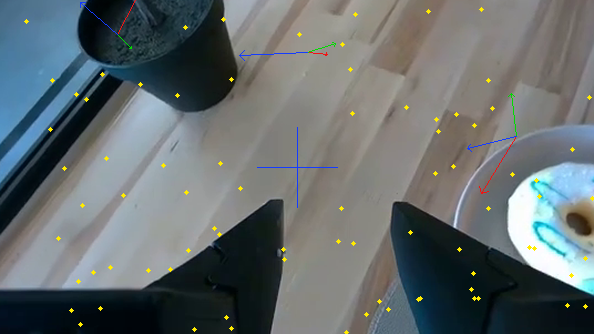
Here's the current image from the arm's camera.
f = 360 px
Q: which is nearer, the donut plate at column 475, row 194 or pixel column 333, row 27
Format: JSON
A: {"value": "donut plate at column 475, row 194"}
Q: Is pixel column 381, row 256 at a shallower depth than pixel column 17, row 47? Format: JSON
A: {"value": true}
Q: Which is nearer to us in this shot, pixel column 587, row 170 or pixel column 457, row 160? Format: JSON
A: {"value": "pixel column 587, row 170"}
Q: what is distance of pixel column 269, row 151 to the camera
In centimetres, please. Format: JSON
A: {"value_cm": 32.6}
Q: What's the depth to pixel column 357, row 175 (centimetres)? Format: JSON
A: {"value_cm": 29.8}
